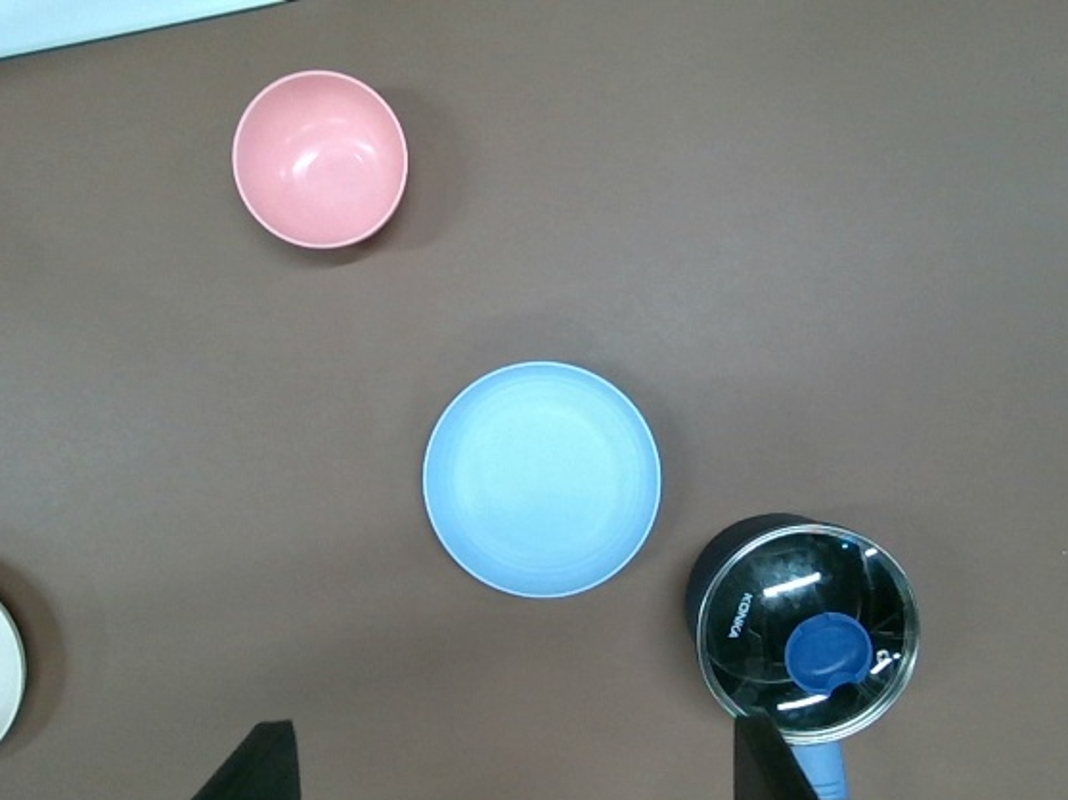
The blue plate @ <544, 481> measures 7.9 in across.
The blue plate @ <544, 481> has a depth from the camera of 25.2 in.
